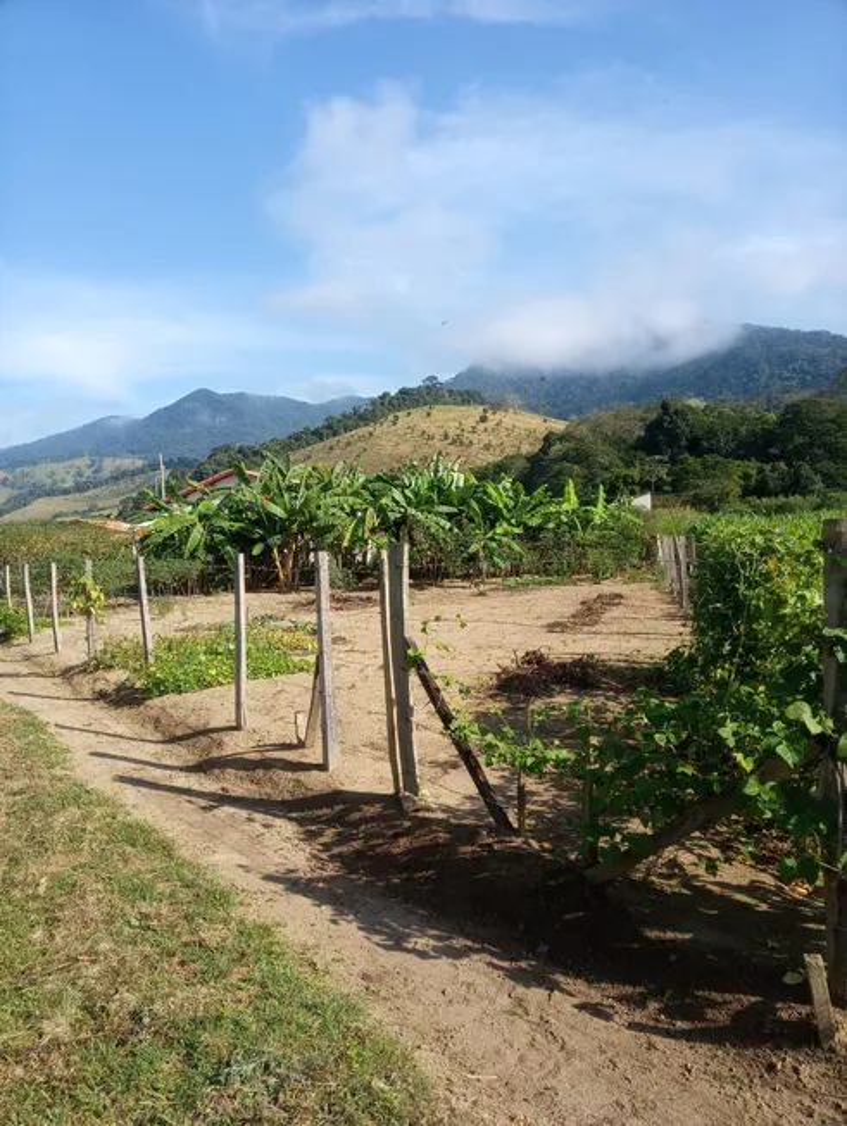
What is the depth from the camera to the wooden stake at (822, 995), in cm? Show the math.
Opposite edges: (811, 953), (829, 1047)
Physical span across the view ≈ 37.0 cm
Span in the image = √((829 - 811)² + (1047 - 953)²) = 96 px
Focal length ≈ 770 px
Depth = focal length × physical span / span in the image = 770 × 37.0 / 96 = 296.8 cm
